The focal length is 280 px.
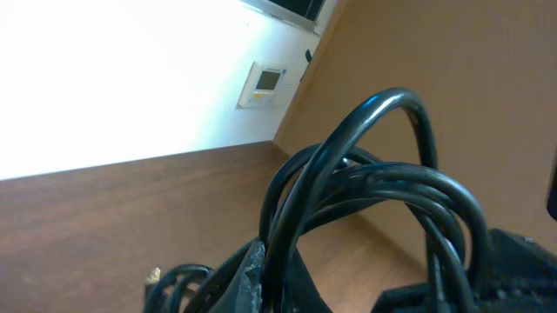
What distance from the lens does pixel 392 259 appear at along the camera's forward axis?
714mm

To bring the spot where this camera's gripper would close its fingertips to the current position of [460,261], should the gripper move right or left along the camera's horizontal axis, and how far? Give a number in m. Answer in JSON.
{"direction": "right", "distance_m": 0.072}

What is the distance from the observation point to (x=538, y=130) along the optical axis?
58.7 cm

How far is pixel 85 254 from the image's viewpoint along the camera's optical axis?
0.406 meters

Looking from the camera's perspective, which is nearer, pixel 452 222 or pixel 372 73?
pixel 452 222

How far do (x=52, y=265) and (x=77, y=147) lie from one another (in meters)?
0.217

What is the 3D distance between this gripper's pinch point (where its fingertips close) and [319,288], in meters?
0.499

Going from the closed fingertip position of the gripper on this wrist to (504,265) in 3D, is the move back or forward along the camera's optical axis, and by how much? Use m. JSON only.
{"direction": "forward", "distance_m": 0.029}

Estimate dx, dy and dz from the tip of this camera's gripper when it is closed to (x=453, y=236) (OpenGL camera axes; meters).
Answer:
(0.067, 0.004, -0.010)

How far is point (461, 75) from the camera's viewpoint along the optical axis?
658mm

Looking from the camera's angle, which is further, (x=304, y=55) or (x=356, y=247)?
(x=304, y=55)

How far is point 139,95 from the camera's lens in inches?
21.02

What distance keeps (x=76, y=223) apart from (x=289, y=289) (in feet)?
1.632

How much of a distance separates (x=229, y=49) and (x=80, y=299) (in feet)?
1.693

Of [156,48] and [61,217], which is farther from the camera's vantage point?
[156,48]

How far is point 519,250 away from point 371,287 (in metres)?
0.527

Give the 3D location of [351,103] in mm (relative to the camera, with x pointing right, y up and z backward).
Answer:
(211, 159, -828)

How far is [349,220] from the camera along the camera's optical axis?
0.787m

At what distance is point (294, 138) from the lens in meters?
0.960

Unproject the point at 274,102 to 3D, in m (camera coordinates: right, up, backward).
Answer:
(-0.014, 0.168, -0.866)

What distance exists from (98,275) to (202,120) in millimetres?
400

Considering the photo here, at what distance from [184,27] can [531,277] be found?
567mm

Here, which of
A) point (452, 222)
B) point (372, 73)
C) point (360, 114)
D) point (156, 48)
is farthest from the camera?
point (372, 73)

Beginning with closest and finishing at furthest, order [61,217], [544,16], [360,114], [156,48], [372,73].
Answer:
[360,114] < [61,217] < [156,48] < [544,16] < [372,73]

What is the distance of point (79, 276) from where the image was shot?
37.7 centimetres

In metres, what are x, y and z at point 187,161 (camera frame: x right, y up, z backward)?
(-0.225, -0.010, -0.694)

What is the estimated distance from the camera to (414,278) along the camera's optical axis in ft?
2.258
